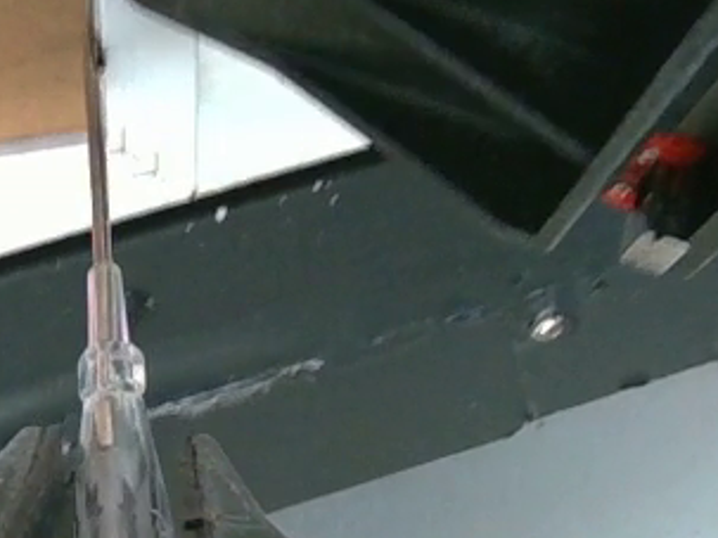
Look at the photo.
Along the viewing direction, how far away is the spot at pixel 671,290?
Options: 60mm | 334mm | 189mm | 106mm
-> 334mm
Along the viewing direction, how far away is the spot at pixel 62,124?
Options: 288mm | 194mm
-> 194mm
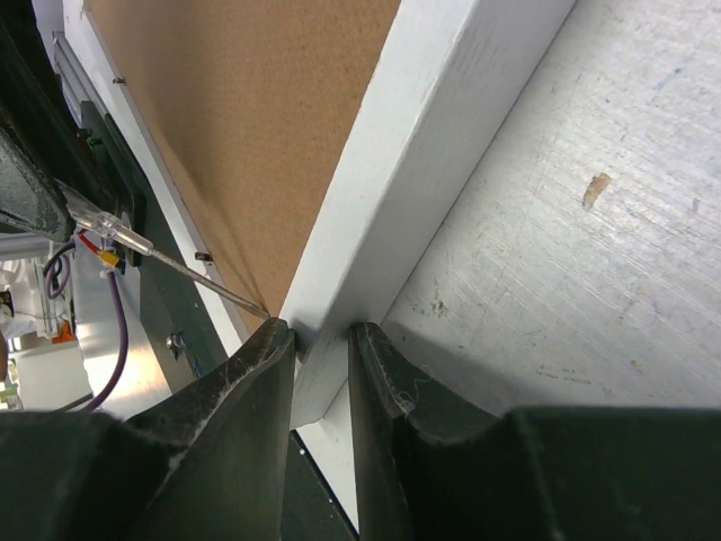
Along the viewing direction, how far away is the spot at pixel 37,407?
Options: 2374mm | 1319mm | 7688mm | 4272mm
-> 2374mm
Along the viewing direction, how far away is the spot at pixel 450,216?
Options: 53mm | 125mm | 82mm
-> 125mm
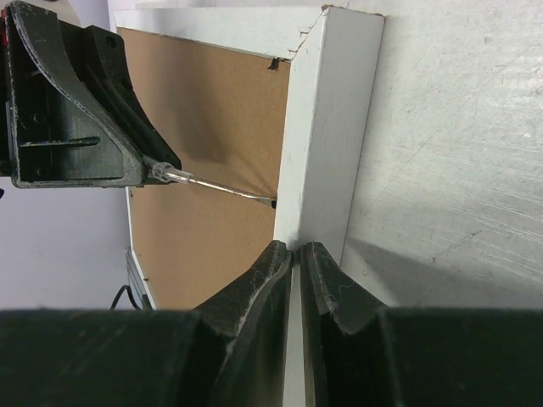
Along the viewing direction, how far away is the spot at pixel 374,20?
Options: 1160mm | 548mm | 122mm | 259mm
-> 122mm
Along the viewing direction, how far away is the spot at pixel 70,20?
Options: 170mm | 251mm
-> 251mm
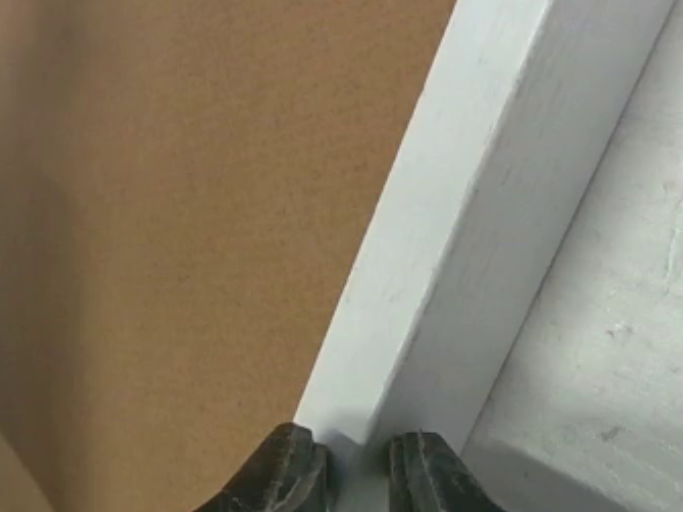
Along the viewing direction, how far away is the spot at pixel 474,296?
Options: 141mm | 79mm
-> 141mm
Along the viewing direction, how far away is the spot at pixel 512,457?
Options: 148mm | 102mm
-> 148mm
